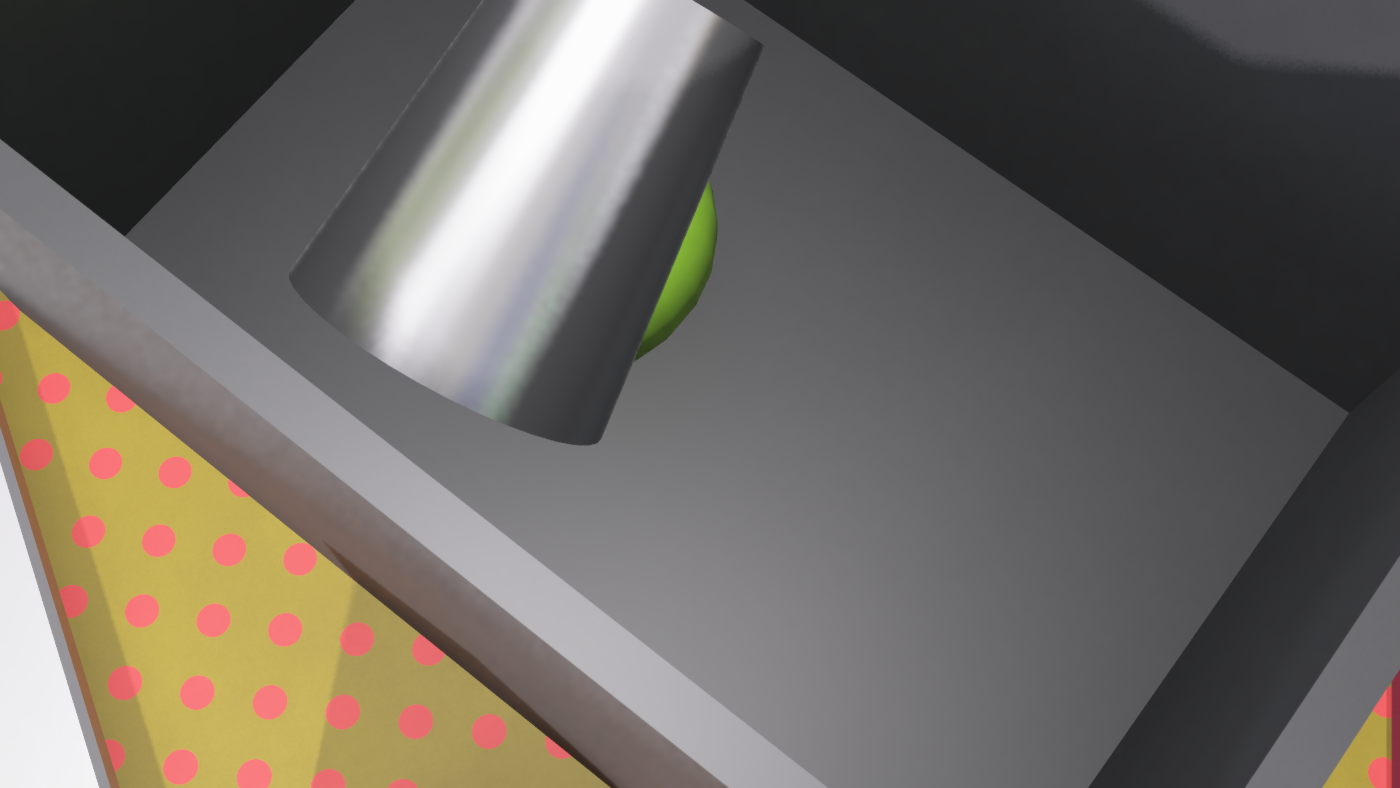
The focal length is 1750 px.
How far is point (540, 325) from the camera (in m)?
0.33
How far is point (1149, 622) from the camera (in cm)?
43.4
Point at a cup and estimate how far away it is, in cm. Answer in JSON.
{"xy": [533, 205], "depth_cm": 32.6}
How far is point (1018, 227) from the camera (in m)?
0.47
